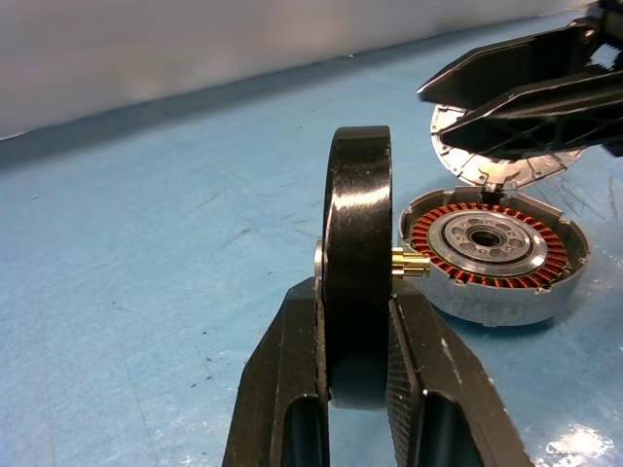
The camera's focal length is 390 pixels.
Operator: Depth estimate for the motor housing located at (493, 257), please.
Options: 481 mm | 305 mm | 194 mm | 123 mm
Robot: 194 mm
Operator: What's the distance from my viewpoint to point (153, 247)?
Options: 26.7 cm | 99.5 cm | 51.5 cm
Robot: 26.7 cm
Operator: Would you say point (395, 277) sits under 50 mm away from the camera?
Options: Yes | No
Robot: No
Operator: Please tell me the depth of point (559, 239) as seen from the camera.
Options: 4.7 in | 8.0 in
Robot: 8.0 in
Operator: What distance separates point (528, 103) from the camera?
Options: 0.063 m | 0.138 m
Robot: 0.138 m
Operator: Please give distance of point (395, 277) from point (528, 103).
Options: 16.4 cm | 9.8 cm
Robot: 9.8 cm
